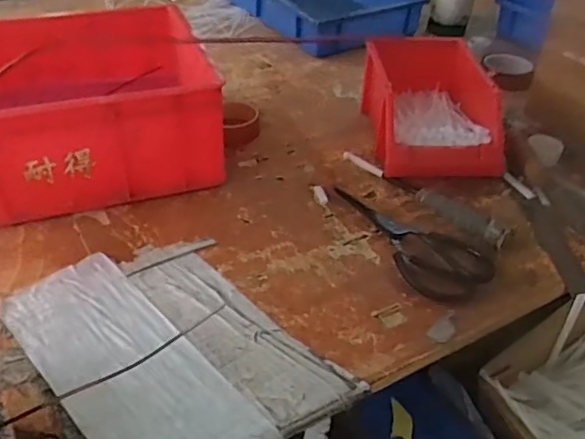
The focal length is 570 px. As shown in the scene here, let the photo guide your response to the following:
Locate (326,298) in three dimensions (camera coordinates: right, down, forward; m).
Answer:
(0.036, 0.084, 0.607)

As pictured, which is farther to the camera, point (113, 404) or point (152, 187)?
point (152, 187)

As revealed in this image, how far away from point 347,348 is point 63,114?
400mm

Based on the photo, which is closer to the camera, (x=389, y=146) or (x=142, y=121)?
(x=142, y=121)

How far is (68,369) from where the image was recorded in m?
0.53

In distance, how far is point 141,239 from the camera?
0.68 meters

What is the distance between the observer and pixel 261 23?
3.985 ft

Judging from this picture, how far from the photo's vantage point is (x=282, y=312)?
1.927ft

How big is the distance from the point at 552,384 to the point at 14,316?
58.9 cm

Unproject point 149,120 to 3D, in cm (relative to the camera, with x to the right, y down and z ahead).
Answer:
(-16.6, -11.5, 66.7)

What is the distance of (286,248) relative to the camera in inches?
26.32

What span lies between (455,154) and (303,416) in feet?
1.36

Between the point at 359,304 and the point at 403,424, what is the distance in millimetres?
197

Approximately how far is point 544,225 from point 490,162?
10.6cm

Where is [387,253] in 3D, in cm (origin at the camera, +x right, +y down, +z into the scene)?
(10.9, 3.9, 65.8)

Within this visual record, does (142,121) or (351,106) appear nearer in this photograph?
(142,121)

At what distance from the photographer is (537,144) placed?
2.698 feet

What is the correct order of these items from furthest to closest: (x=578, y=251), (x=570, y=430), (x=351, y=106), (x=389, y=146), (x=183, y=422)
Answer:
(x=351, y=106) → (x=389, y=146) → (x=578, y=251) → (x=570, y=430) → (x=183, y=422)

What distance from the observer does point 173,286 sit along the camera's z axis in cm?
61.0

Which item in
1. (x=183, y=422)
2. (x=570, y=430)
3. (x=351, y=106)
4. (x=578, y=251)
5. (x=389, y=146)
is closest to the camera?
(x=183, y=422)

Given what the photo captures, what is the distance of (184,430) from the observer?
480 millimetres

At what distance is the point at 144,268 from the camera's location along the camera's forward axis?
631 millimetres

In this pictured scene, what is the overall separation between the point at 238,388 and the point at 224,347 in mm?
47
